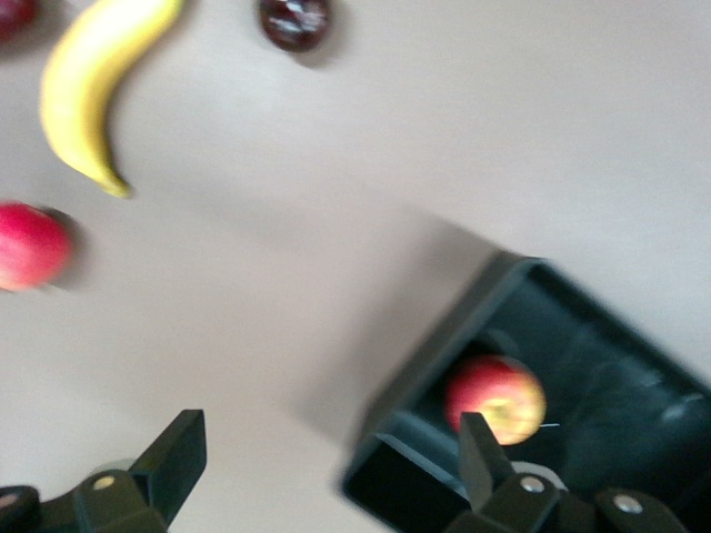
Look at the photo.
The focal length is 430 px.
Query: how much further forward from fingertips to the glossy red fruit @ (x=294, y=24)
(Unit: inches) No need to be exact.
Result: 7 inches
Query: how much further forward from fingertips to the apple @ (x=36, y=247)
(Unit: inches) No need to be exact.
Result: 9 inches
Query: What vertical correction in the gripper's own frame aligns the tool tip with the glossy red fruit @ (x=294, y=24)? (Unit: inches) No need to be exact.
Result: 9 inches up
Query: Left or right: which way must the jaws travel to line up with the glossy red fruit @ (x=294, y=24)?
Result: left
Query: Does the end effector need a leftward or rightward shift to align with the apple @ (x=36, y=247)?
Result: left
